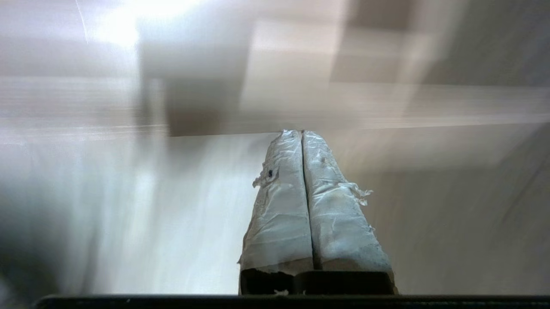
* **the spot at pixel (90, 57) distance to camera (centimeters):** 26
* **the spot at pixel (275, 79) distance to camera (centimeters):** 30
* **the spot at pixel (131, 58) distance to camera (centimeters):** 27
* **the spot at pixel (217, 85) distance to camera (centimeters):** 30
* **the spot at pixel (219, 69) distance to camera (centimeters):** 29
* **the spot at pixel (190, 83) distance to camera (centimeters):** 29
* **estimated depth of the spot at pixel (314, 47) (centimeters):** 30
